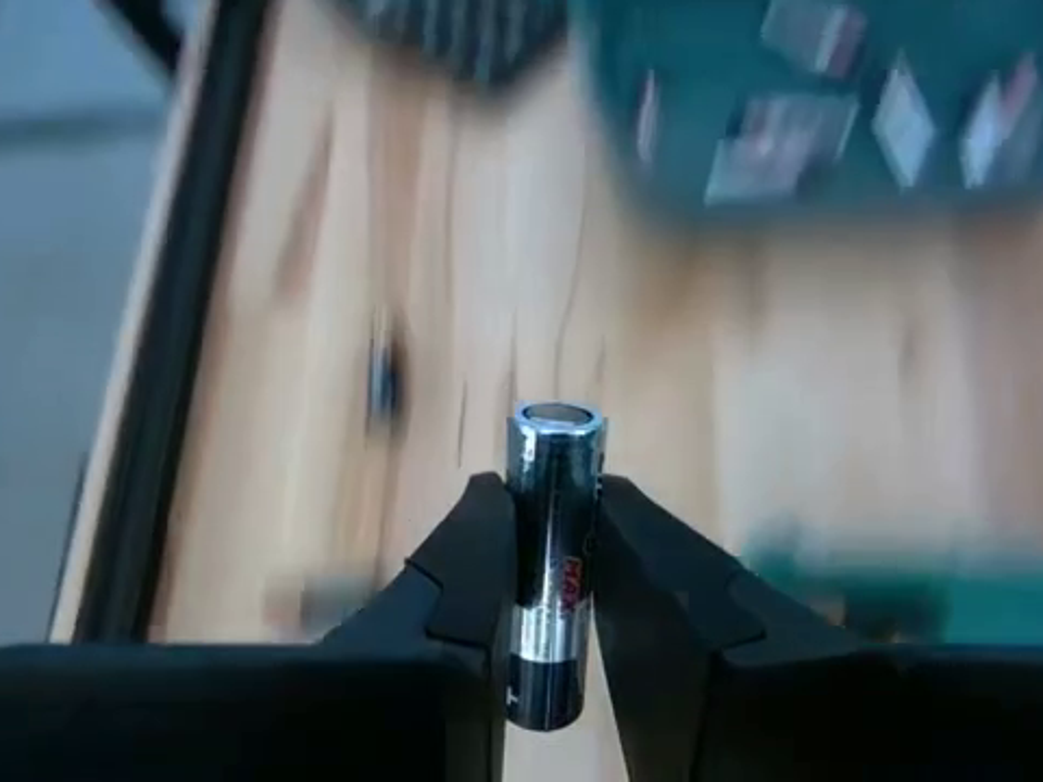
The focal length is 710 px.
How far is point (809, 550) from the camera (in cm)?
24.9
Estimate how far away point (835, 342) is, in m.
0.271
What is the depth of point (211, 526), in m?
0.290
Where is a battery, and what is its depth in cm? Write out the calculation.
Position in the image: (559, 552)
Endpoints: (534, 731), (559, 403)
Span in pixels = √((559 - 534)² + (731 - 403)²) = 329 px
Real span ≈ 4.6 cm
Distance = focal length · real span / span in pixels = 710 · 4.6 / 329 = 9.9 cm
